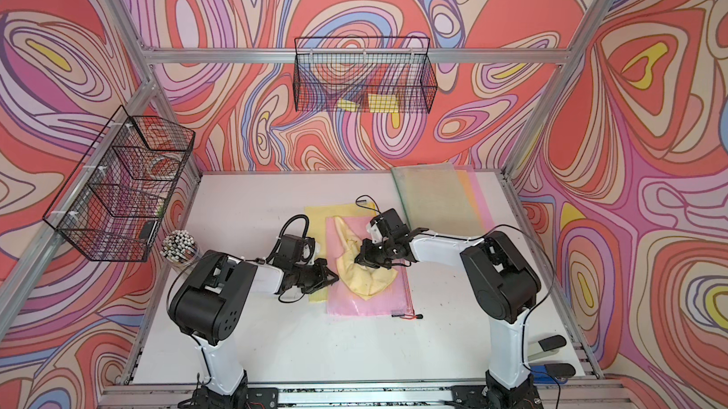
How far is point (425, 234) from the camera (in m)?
0.735
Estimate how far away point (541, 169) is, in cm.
107.7
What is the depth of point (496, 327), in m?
0.585
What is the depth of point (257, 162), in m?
1.229
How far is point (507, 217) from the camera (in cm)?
111.4
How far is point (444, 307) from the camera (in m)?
0.905
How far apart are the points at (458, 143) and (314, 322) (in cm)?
79.2
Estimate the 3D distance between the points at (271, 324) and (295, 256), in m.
0.212
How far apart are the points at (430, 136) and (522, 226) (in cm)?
43.8
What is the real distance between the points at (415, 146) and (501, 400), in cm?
81.1
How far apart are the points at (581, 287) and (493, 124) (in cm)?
56.7
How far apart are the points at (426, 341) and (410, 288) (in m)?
0.146
